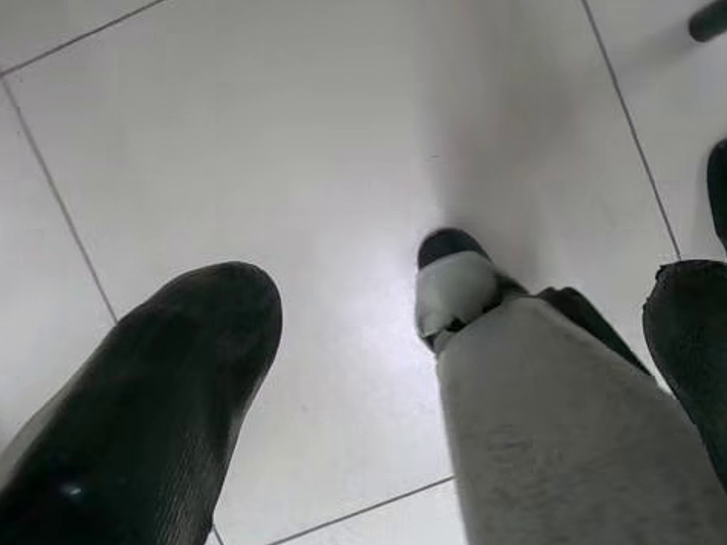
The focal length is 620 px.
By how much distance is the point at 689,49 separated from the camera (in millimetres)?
563

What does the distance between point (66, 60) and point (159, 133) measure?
0.117 metres

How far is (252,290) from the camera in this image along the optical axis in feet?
0.312

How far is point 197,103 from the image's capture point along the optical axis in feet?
2.039

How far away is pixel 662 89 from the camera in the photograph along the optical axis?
571 millimetres

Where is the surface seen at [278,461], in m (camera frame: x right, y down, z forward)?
(-0.088, 0.199, 0.667)

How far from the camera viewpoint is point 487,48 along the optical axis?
0.584 meters

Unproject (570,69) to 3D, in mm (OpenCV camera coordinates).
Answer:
(201, -197, 579)

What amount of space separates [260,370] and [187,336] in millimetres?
19

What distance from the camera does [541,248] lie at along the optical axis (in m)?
0.602

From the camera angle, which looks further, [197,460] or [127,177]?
[127,177]

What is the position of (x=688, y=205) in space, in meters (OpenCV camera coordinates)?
(0.319, -0.066, 0.579)

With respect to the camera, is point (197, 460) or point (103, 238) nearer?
point (197, 460)

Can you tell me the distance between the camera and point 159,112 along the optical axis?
628mm

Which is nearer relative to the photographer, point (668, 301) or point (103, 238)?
point (668, 301)

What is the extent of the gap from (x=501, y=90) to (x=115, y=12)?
386 millimetres

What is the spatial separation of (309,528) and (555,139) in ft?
1.582

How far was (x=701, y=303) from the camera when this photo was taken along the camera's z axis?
0.266ft

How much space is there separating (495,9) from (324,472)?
19.68 inches

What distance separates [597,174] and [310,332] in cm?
32.8

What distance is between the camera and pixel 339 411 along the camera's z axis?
65.0cm
